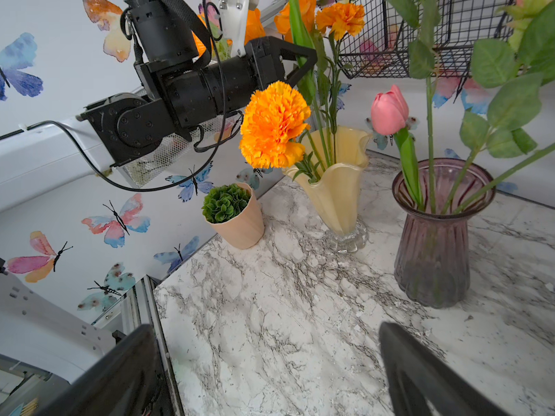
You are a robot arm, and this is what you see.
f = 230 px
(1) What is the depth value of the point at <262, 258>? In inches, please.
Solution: Depth: 22.7 in.
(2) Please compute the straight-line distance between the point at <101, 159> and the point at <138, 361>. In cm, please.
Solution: 20.9 cm
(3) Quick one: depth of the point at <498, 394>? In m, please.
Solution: It's roughly 0.318 m from the lens.
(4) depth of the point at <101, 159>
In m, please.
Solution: The depth is 0.219 m.
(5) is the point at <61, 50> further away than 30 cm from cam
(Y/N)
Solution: Y
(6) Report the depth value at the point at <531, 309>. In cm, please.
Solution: I'd estimate 36.3 cm.
